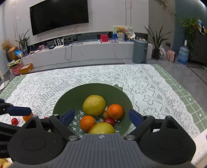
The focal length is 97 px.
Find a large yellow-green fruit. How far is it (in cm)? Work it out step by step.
Pixel: (94, 105)
Endpoints: (83, 102), (105, 108)
Size in the image = sqrt((105 - 83)**2 + (108 - 102)**2) = 23 px
True size ~ 6.5 cm
Depth = focal length * true size / size in the image = 97 * 6.5 / 23 = 27.4 cm
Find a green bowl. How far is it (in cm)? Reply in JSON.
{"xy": [60, 103], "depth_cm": 25.1}
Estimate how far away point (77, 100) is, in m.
0.30
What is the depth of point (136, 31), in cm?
165.9
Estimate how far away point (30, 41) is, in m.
1.59
